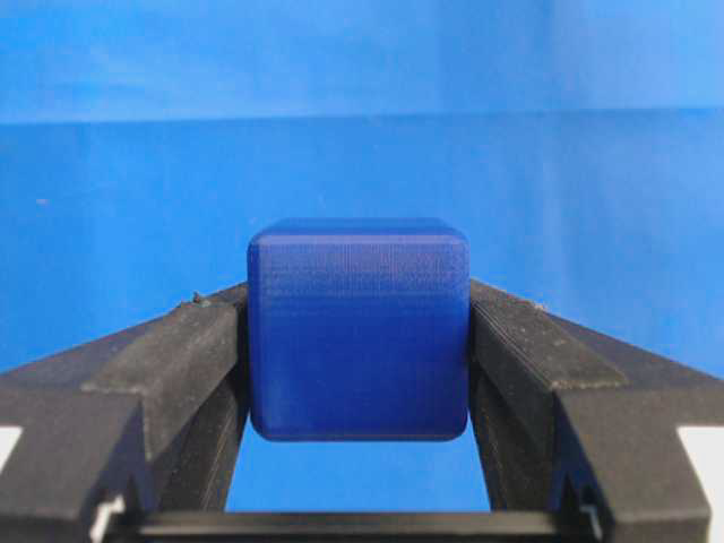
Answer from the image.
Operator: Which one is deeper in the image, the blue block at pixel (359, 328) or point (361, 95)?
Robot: point (361, 95)
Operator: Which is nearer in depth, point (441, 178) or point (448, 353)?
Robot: point (448, 353)
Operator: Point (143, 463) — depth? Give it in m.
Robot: 0.101
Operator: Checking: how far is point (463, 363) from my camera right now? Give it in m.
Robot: 0.137
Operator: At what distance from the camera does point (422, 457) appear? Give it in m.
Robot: 0.345
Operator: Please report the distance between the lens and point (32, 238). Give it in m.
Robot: 0.348
